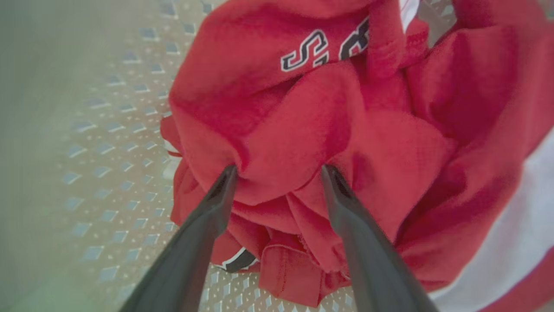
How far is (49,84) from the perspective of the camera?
0.163 m

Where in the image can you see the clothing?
(303, 129)

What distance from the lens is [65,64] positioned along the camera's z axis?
16.2 cm

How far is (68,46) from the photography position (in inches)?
6.27

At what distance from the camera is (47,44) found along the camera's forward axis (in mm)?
156

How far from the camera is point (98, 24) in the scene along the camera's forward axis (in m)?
0.159
